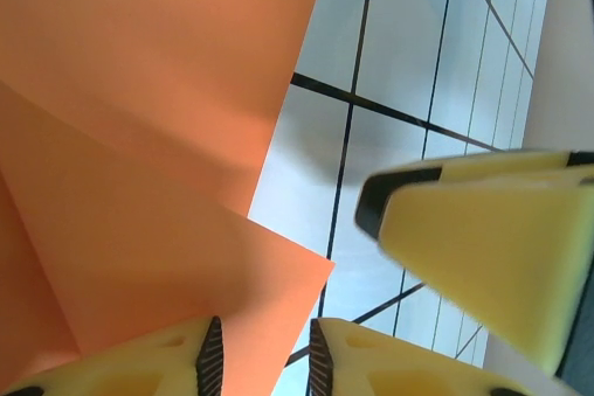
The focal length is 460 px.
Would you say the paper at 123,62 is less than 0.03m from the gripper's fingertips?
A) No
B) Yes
A

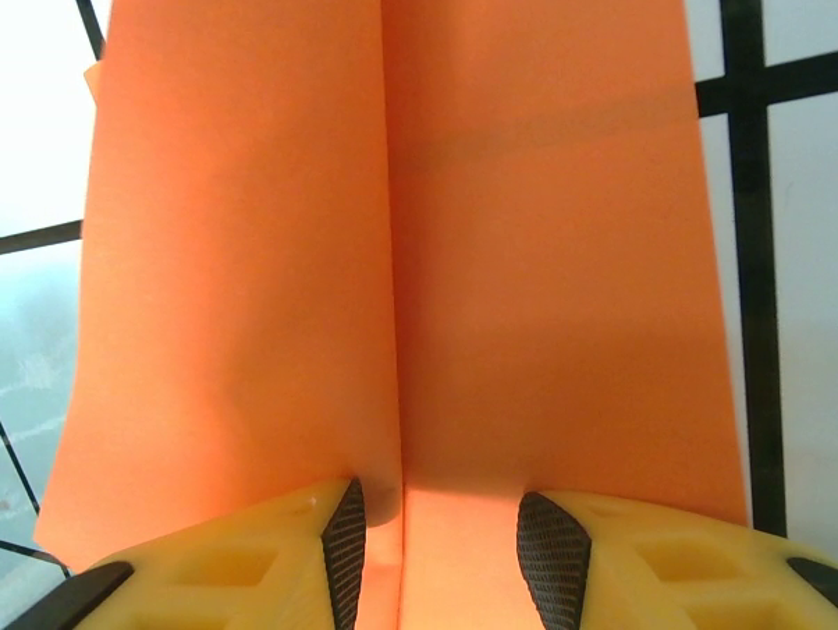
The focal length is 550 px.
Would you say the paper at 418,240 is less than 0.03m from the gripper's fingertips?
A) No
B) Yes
A

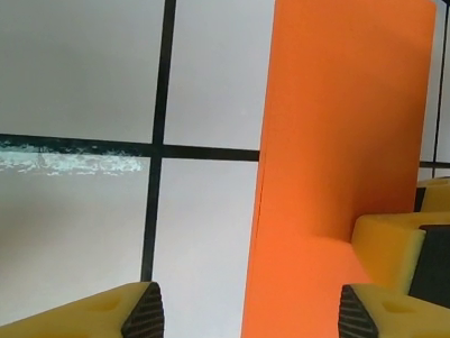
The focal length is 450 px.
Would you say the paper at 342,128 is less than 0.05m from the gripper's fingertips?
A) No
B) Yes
A

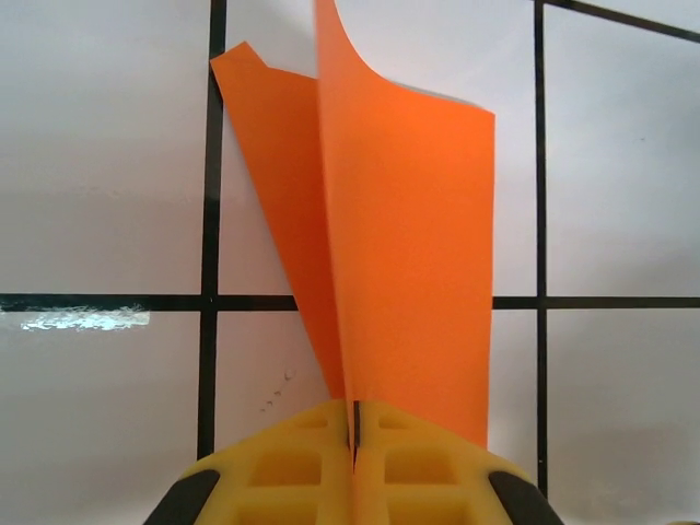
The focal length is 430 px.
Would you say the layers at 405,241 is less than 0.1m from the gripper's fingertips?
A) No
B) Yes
B

